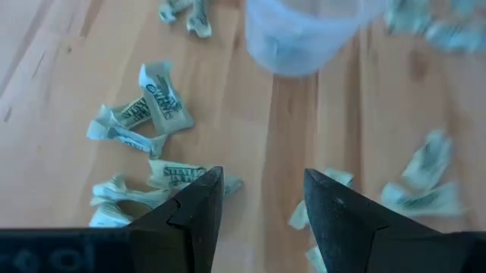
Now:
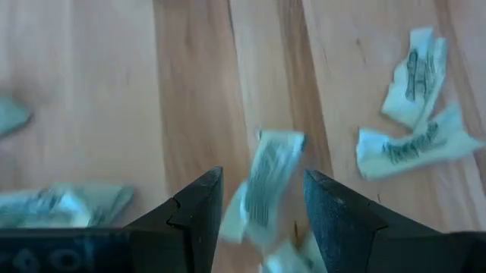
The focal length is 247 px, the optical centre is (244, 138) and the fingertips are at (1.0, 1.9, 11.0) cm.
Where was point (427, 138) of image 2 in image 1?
[430, 199]
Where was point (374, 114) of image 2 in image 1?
[398, 176]
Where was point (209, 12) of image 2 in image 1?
[305, 93]
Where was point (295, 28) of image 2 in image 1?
[355, 112]
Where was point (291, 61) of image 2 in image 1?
[350, 131]
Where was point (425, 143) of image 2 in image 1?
[428, 202]
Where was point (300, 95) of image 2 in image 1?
[352, 151]
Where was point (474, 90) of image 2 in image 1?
[469, 179]
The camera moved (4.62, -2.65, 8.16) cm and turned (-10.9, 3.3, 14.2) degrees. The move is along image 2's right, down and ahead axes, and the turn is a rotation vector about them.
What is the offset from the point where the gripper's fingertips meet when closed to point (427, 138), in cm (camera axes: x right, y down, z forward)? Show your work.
Match in image 1: (430, 199)
Lens distortion: small
Without the rotation = (430, 199) rotated by (10.9, -3.3, -14.2) degrees = (410, 107)
Disparity in y = 107 − 138 = -31 px
Pixels from centre = 107 − 138 = -31 px
Depth = (focal length × move down − pixels from centre × move ahead) ÷ disparity = (247 × (-2.65) − (-31) × 8.16) ÷ (-31) = (-654.55 − (-252.96)) ÷ (-31) = -401.59 ÷ (-31) = 13.0 cm
Right of the camera ≈ 9.8 cm
Down from the camera ≈ 0.0 cm
Offset = (right, down, depth) − fingertips = (9.8, 0.0, 13.0) − (1.0, 1.9, 11.0) = (8.8, -1.9, 2.0) cm
Is that point where the fingertips would close? no
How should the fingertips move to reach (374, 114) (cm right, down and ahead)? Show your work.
Match in image 1: (398, 176)
Lens distortion: small
Without the rotation = (398, 176) rotated by (10.9, -3.3, -14.2) degrees = (378, 93)
Disparity in y = 93 − 114 = -21 px
Pixels from centre = 93 − 138 = -45 px
Depth = (focal length × move down − pixels from centre × move ahead) ÷ disparity = (247 × (-2.65) − (-45) × 8.16) ÷ (-21) = (-654.55 − (-367.2)) ÷ (-21) = -287.35 ÷ (-21) = 13.7 cm
Right of the camera = (x − centre x) × depth ÷ focal length = (374 − 244) × 13.7 ÷ 247 = 7.2 cm
Down from the camera = (y − centre y) × depth ÷ focal length = (114 − 138) × 13.7 ÷ 247 = -1.3 cm
Offset = (right, down, depth) − fingertips = (7.2, -1.3, 13.7) − (1.0, 1.9, 11.0) = (6.2, -3.2, 2.7) cm
Is that point where the fingertips would close? no
